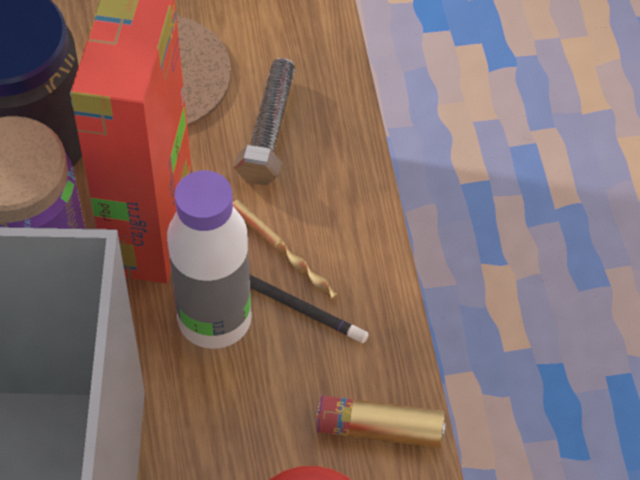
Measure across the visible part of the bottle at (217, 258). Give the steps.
Physical size: about 4.2 cm
Edge pixels: (170, 262), (247, 256)
Apparent size = sqrt((247 - 170)^2 + (262 - 256)^2) = 77 px
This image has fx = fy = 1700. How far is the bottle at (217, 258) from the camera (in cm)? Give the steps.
Depth = focal length * physical size / apparent size = 1700 * 4.2 / 77 = 92.7 cm
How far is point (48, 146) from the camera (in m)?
0.907
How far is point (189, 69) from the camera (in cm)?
109.4
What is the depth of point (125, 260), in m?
0.996
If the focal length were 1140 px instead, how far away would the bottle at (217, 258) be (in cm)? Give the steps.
Depth = focal length * physical size / apparent size = 1140 * 4.2 / 77 = 62.2 cm
